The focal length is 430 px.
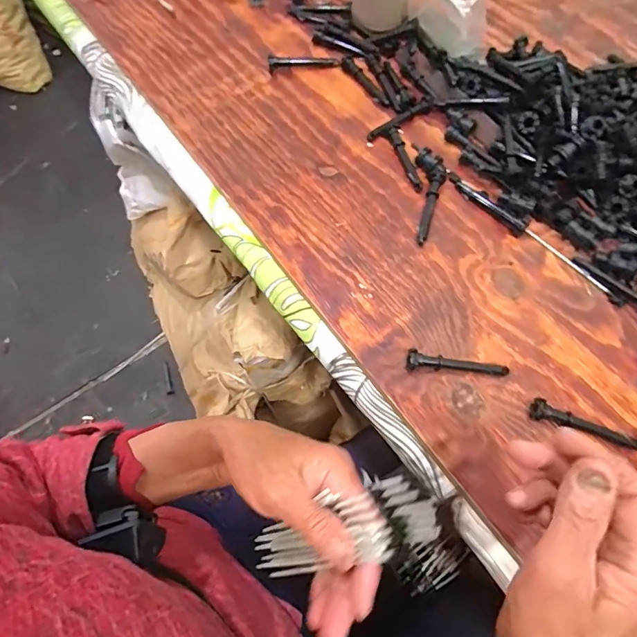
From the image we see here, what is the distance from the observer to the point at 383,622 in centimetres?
61.7

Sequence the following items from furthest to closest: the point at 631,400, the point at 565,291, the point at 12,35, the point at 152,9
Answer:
the point at 12,35 → the point at 152,9 → the point at 565,291 → the point at 631,400

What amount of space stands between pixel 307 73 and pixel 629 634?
62.9 cm

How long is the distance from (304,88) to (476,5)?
0.23m

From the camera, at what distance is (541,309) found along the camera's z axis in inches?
17.27

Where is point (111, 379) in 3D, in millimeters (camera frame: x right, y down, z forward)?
(-555, 162, 1142)

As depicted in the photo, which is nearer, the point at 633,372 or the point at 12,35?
the point at 633,372

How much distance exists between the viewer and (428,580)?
23.52 inches

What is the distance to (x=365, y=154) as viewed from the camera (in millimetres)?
526

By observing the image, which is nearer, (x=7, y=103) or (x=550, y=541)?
(x=550, y=541)

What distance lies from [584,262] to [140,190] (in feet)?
2.76

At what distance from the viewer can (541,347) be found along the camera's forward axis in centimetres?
42.2

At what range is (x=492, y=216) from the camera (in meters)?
0.49

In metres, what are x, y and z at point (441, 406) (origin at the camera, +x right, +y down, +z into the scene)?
(0.114, 0.082, 0.397)

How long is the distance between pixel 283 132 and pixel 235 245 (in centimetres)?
16.4

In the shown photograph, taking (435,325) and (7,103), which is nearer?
(435,325)

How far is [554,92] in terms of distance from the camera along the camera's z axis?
1.603 ft

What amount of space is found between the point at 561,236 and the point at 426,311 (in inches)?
7.12

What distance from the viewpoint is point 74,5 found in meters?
0.66

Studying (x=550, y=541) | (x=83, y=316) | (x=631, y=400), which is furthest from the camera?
(x=83, y=316)

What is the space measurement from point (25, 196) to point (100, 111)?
0.88 metres

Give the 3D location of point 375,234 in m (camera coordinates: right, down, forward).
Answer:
(0.064, -0.094, 0.476)

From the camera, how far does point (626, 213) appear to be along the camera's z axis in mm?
454
